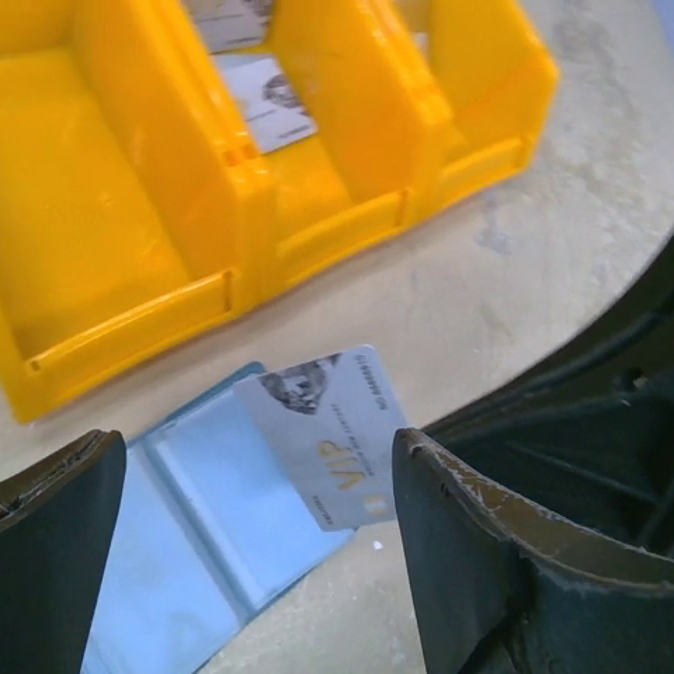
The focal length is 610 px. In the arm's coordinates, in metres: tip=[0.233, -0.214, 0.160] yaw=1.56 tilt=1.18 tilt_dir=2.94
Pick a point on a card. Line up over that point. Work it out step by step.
Card: pixel (320, 406)
Going straight down, the gripper lands at: (129, 485)
Gap right in the picture ≈ 0.045 m
Gap up in the picture ≈ 0.022 m
Picture right, in the arm's axes = (cos(yaw), sin(yaw)) = (cos(1.56), sin(1.56)) = (0.011, 1.000)
Picture up, in the arm's axes = (-sin(yaw), cos(yaw)) = (-1.000, 0.011)
Move = gap right · picture right + gap up · picture up = 0.045 · (0.011, 1.000) + 0.022 · (-1.000, 0.011) = (-0.022, 0.045) m
Goal = tip + move = (0.233, -0.214) + (-0.022, 0.045) = (0.211, -0.169) m
Length of the move = √((-0.022)² + 0.045²) = 0.050 m
Lined up before the move (within 0.02 m)? 0.050 ≥ 0.02, so no
